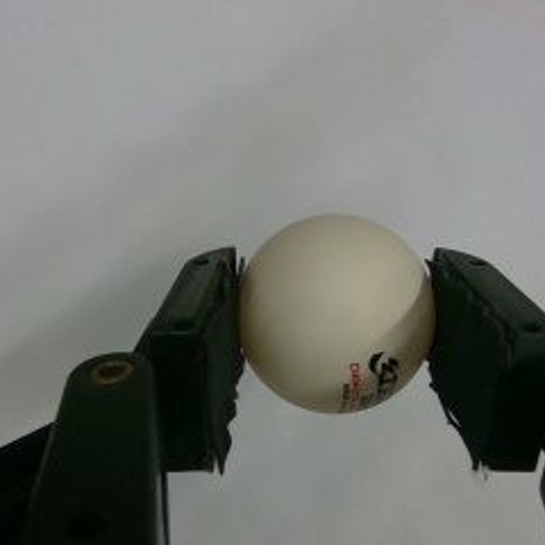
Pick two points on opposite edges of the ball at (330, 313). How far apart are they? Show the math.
Physical span ≈ 3.7 cm
Edge pixels: (241, 313), (434, 313)
Span in pixels = 434 - 241 = 193 px
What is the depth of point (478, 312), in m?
0.080
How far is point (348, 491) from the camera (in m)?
0.191
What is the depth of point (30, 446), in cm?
6.8
